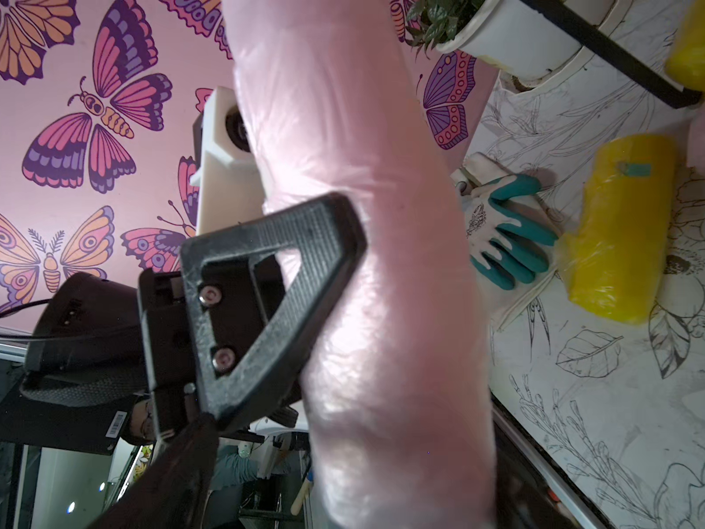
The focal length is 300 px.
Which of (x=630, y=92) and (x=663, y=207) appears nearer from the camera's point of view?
(x=663, y=207)

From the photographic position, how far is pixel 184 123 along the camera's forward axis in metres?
0.480

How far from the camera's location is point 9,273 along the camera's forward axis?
478 millimetres

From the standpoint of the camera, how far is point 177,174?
1.636 ft

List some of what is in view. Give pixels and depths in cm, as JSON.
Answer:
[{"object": "teal-and-white glove", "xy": [503, 230], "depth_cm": 37.8}, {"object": "yellow roll", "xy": [618, 230], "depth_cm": 25.1}]

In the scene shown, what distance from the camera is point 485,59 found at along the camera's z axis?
1.337ft

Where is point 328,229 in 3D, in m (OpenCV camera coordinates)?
(-0.005, -0.007, 0.063)

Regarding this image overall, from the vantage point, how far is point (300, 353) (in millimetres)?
78

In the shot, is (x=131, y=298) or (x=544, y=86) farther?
(x=544, y=86)

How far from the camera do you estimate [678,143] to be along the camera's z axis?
0.888 ft

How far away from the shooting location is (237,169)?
0.138m

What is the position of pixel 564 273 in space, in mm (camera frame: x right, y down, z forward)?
(187, 8, 282)

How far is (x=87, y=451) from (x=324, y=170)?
823mm

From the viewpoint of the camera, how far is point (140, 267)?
52.7 cm

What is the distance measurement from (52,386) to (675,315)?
0.412 m

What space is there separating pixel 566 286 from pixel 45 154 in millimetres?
737

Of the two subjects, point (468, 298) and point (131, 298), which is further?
point (131, 298)

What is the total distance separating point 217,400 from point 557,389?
12.95 inches
